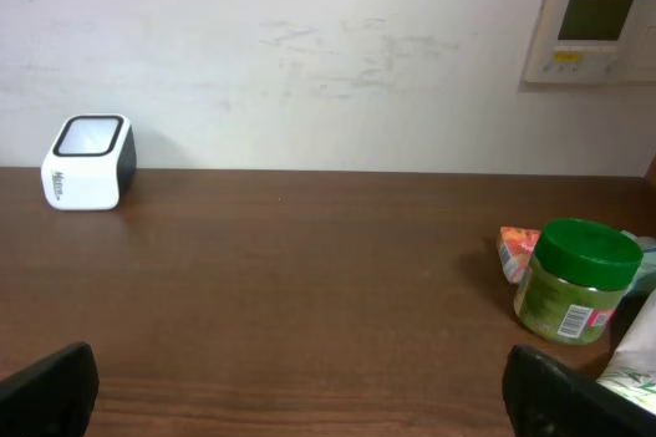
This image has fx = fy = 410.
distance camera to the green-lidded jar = 28 cm.
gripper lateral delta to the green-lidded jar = Right by 21 cm.
